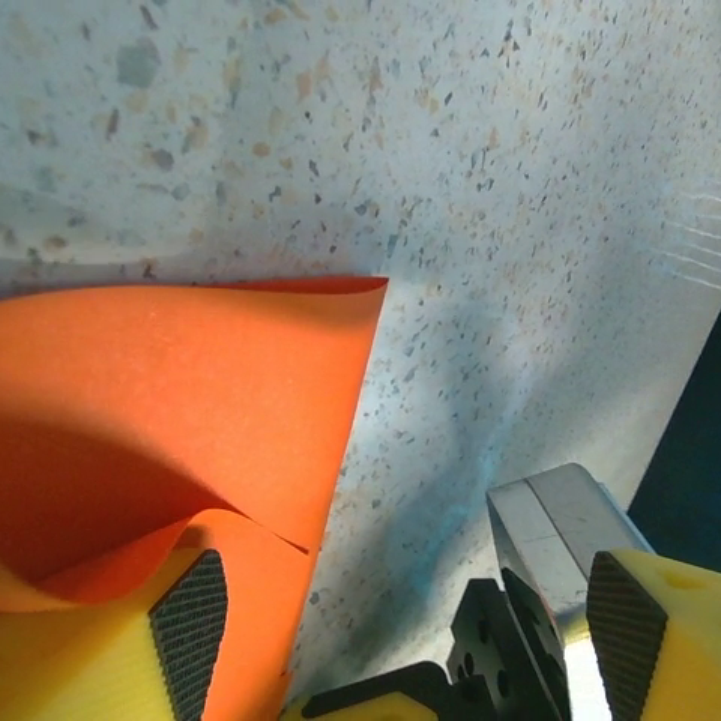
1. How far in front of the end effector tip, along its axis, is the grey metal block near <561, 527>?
Around 2.4 centimetres
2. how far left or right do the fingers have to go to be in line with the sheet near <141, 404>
3.4 centimetres left
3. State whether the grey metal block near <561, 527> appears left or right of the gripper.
Right
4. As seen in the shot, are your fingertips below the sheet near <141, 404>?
Yes
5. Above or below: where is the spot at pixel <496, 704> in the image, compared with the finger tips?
Below
